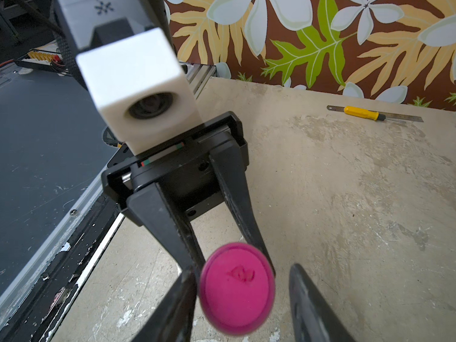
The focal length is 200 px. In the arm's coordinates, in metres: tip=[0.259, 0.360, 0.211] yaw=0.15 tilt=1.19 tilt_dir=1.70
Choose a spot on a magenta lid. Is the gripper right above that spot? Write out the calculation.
Magenta lid: at (237, 288)
Where the gripper would land: (242, 276)
Gap right in the image ≈ -0.003 m
Gap up in the image ≈ -0.006 m
Image right, in the arm's axes = (cos(yaw), sin(yaw)) = (cos(0.15), sin(0.15)) = (0.989, 0.149)
Image up, in the arm's axes = (-sin(yaw), cos(yaw)) = (-0.149, 0.989)
Move = gap right · image right + gap up · image up = -0.003 · (0.989, 0.149) + (-0.006) · (-0.149, 0.989) = (-0.002, -0.006) m
Goal = tip + move = (0.259, 0.360) + (-0.002, -0.006) = (0.257, 0.354) m
Distance to move = √((-0.002)² + (-0.006)²) = 0.006 m
Lined up (within 0.02 m)? 0.006 < 0.02, so yes
